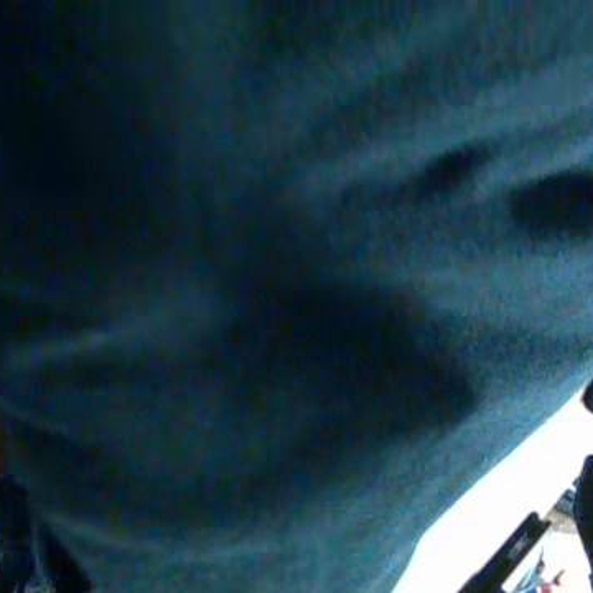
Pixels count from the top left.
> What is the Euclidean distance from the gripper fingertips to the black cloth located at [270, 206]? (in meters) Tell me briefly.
0.051 metres from the fingertips.
